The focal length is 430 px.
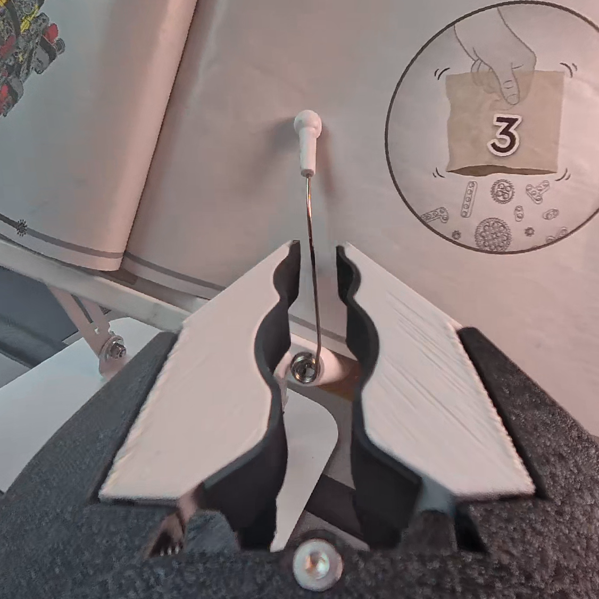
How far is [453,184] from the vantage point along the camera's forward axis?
150 millimetres

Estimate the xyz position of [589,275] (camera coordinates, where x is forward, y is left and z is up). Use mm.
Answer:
(145, -103, 9)

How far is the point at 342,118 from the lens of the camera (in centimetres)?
15.6

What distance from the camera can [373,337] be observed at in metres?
0.096

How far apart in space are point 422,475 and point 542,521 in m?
0.017

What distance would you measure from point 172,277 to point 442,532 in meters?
0.140

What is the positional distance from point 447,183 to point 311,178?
0.050m

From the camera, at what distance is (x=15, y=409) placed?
30.6 centimetres

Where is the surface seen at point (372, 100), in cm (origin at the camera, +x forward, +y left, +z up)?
(15.3, -2.7, 7.3)

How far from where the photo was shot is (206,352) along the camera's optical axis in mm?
91

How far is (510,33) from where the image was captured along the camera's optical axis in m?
0.142

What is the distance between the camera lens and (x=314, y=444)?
0.326 m

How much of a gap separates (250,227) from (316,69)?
6.3cm

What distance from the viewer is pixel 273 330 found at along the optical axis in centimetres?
10.1

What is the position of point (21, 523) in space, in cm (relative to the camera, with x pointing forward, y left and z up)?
(6.3, 3.8, -3.1)

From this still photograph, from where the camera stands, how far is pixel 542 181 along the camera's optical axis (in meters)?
0.145
